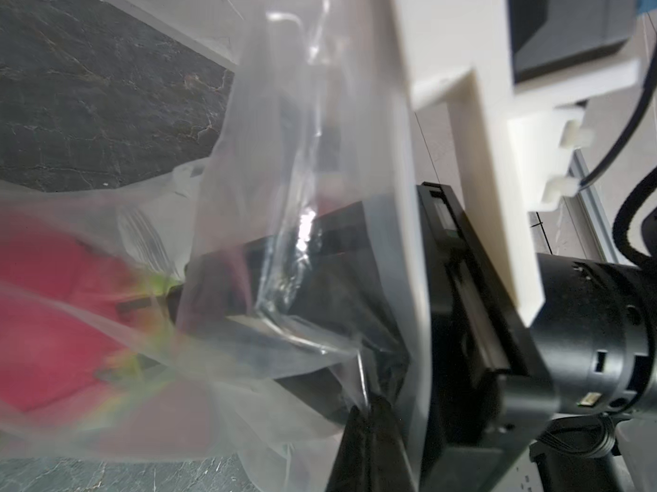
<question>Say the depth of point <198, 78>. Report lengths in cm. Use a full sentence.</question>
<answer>Point <198, 78> sits 45.3 centimetres from the camera.</answer>
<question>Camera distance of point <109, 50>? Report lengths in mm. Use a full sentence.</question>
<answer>The camera sees point <109, 50> at a depth of 360 millimetres.</answer>
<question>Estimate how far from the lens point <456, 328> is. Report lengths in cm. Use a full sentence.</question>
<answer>The distance from the camera to point <456, 328> is 8.0 centimetres.</answer>
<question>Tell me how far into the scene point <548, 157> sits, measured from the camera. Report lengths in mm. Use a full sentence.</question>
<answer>Point <548, 157> has a depth from the camera of 68 millimetres.</answer>
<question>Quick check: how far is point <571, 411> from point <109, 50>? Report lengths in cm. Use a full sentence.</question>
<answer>Point <571, 411> and point <109, 50> sit about 46.8 centimetres from each other.</answer>
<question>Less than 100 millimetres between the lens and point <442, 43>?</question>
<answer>yes</answer>
